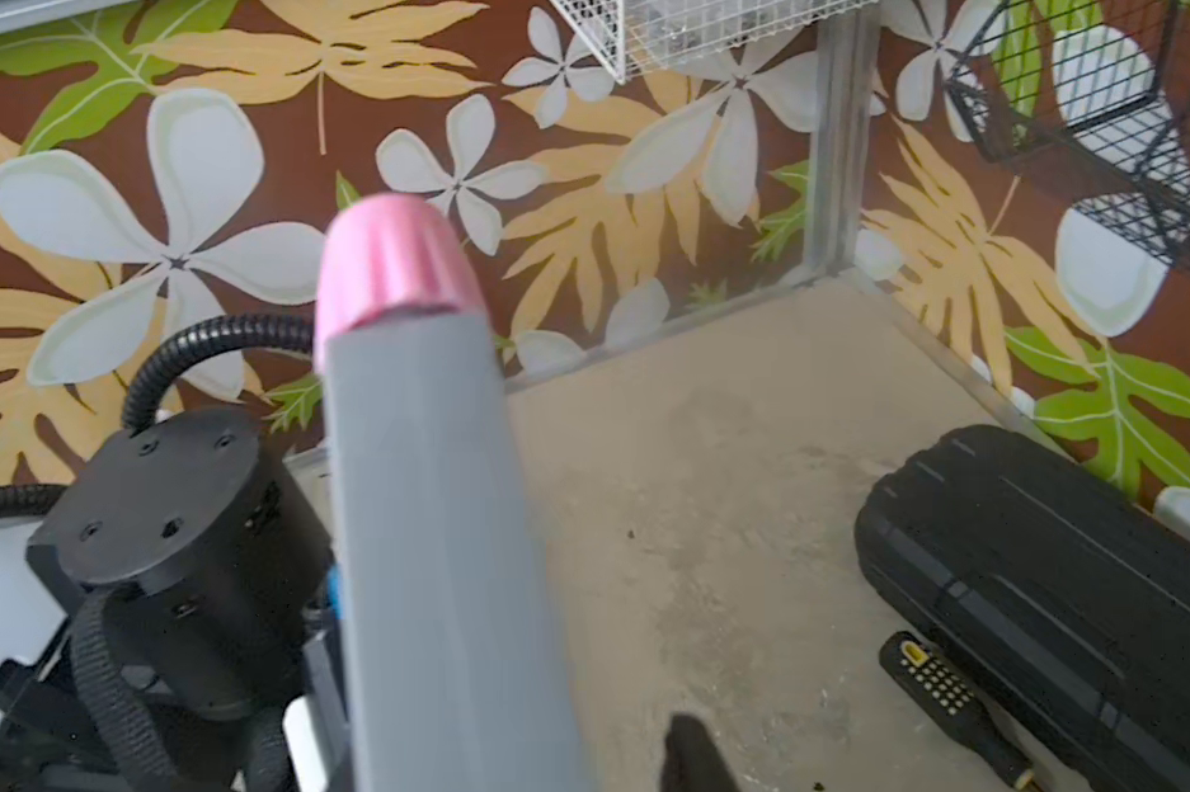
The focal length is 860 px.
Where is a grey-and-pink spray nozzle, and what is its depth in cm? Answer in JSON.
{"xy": [428, 576], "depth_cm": 6.6}
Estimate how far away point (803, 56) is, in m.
0.780
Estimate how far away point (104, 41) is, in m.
0.579
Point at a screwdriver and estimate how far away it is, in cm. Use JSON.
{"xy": [1022, 777], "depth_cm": 47.3}
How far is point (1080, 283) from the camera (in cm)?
62.2
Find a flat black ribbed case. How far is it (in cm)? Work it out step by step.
Pixel: (1116, 656)
Opposite edges: (1040, 741), (1186, 540)
Apparent size = √((1186 - 1040)² + (741 - 540)²) = 248 px
True size ≈ 14.3 cm
Depth = focal length · true size / apparent size = 860 · 14.3 / 248 = 49.6 cm
